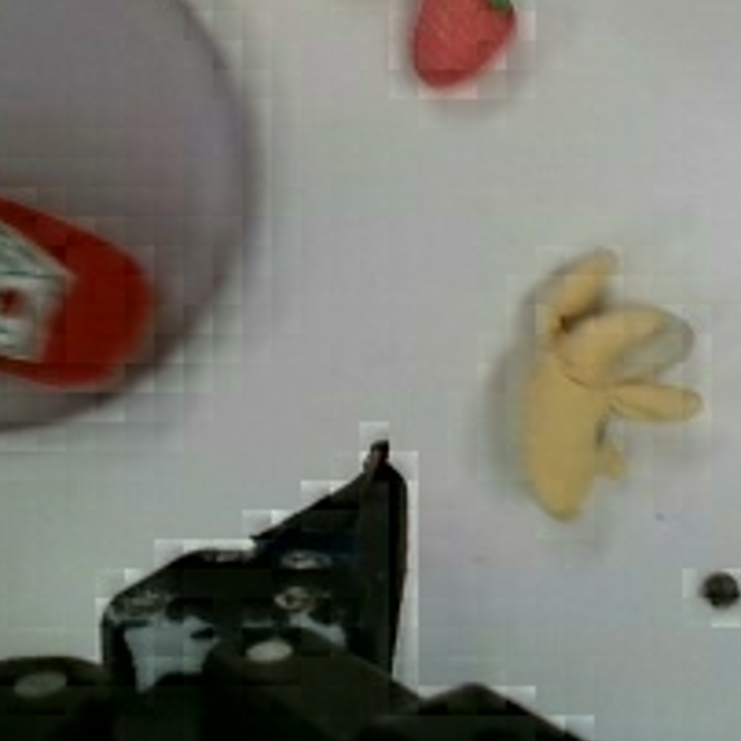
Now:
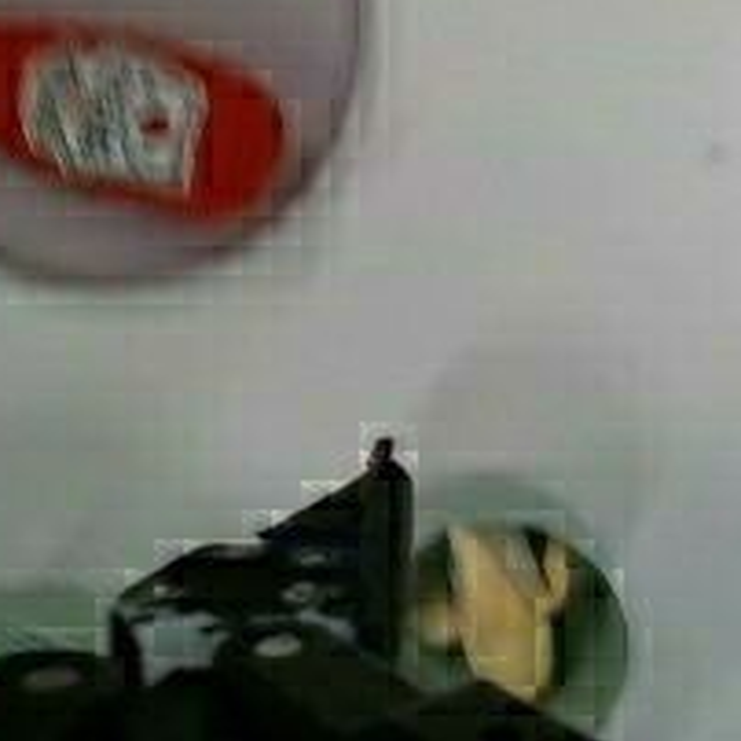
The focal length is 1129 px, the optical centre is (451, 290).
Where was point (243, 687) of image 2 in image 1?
on the gripper
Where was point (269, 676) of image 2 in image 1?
on the gripper
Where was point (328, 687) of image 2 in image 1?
on the gripper
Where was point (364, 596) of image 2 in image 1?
on the gripper
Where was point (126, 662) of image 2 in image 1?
on the gripper
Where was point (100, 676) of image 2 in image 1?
on the gripper
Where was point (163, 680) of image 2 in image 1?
on the gripper
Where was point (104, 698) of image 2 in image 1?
on the gripper
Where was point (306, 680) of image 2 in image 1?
on the gripper
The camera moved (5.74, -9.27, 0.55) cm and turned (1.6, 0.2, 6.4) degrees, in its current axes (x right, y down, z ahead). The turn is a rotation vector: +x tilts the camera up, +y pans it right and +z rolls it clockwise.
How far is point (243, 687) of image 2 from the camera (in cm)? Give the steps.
In image 1: it moves with the camera, so can't triangulate
Estimated depth ≈ 9.5 cm
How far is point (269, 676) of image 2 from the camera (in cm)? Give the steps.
In image 1: it moves with the camera, so can't triangulate
Estimated depth ≈ 9.4 cm
